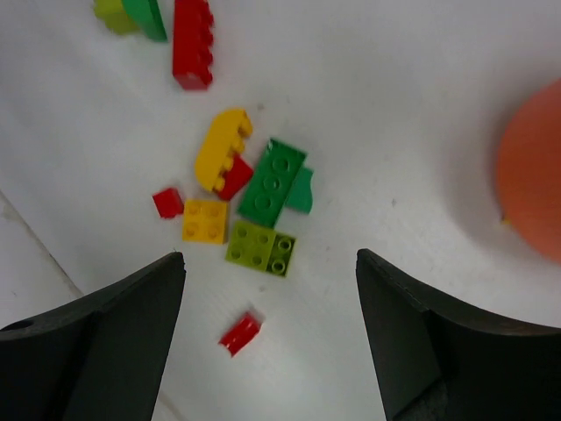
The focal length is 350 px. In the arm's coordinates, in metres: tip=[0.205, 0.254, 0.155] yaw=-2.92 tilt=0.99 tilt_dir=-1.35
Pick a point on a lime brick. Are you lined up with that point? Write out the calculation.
Lime brick: pixel (260, 248)
Where the gripper would land if lowered vertically: (276, 256)
Offset right in the picture ≈ -0.011 m
Offset up in the picture ≈ 0.006 m
Picture right, in the arm's axes = (cos(yaw), sin(yaw)) = (cos(-2.92), sin(-2.92)) = (-0.976, -0.220)
Picture up, in the arm's axes = (-sin(yaw), cos(yaw)) = (0.220, -0.976)
Move = offset right × picture right + offset up × picture up = -0.011 × (-0.976, -0.220) + 0.006 × (0.220, -0.976) = (0.012, -0.003) m
New position = tip + move = (0.205, 0.254) + (0.012, -0.003) = (0.217, 0.251) m
Length of the move = √(0.012² + (-0.003)²) = 0.012 m
Lined up (within 0.02 m)? 0.012 < 0.02, so yes
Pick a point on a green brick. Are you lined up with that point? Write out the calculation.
Green brick: pixel (273, 183)
Where the gripper would land if lowered vertically: (276, 256)
Offset right in the picture ≈ -0.002 m
Offset up in the picture ≈ 0.055 m
Picture right, in the arm's axes = (cos(yaw), sin(yaw)) = (cos(-2.92), sin(-2.92)) = (-0.976, -0.220)
Picture up, in the arm's axes = (-sin(yaw), cos(yaw)) = (0.220, -0.976)
Move = offset right × picture right + offset up × picture up = -0.002 × (-0.976, -0.220) + 0.055 × (0.220, -0.976) = (0.014, -0.053) m
New position = tip + move = (0.205, 0.254) + (0.014, -0.053) = (0.219, 0.201) m
Length of the move = √(0.014² + (-0.053)²) = 0.055 m
Lined up (within 0.02 m)? 0.055 ≥ 0.02, so no
